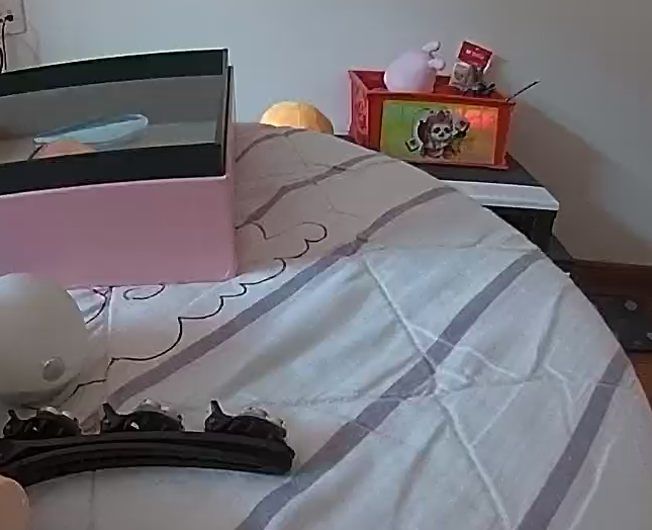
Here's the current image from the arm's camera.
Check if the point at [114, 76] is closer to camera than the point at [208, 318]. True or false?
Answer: false
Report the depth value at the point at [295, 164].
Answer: approx. 14.6 inches
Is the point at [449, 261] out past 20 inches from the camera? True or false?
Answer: false
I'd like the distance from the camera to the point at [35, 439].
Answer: approx. 6.2 inches
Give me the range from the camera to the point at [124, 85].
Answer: approx. 16.8 inches
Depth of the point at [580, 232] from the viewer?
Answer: approx. 66.0 inches
